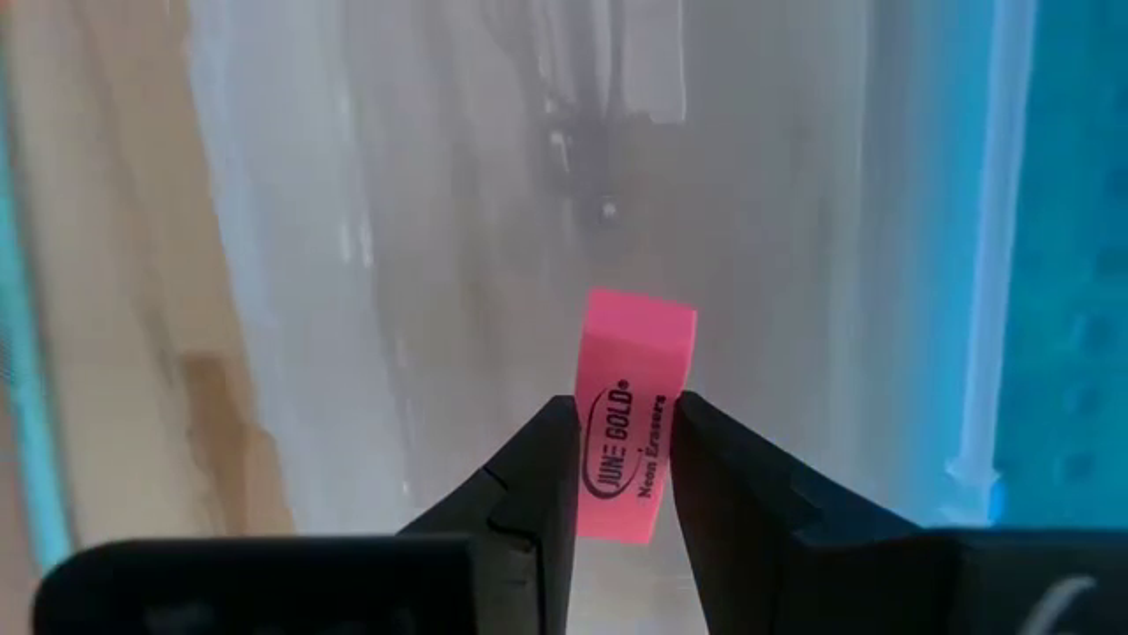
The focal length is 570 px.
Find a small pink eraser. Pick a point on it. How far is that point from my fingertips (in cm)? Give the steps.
Where the fingertips would meet: at (631, 416), depth ≈ 10.9 cm
Small pink eraser: at (631, 415), depth ≈ 10.0 cm
Ahead = object depth − fingertip depth = 10.0 − 10.9 = -0.9 cm
Right of the fingertips ≈ -0.1 cm
Down from the fingertips ≈ -0.2 cm
Straight-line distance = √(ahead² + right² + down²) = √((-0.9)² + (-0.1)² + (-0.2)²) = 0.9 cm
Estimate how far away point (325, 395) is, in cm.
14.9
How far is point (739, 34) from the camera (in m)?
0.121
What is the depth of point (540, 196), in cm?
13.3
